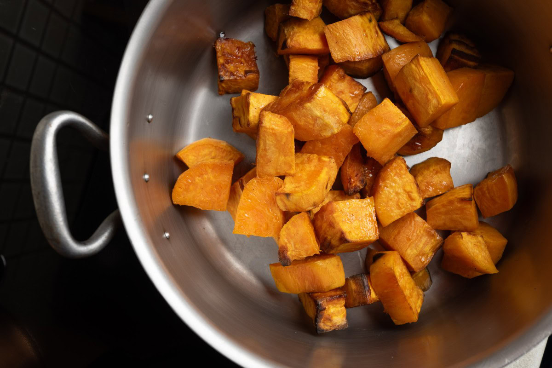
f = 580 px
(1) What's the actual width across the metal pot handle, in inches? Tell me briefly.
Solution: Approximately 2.6 inches.
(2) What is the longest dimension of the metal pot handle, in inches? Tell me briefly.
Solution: I make the metal pot handle about 4.3 inches.
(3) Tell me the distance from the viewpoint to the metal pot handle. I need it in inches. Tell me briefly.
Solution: Roughly 17.0 inches.
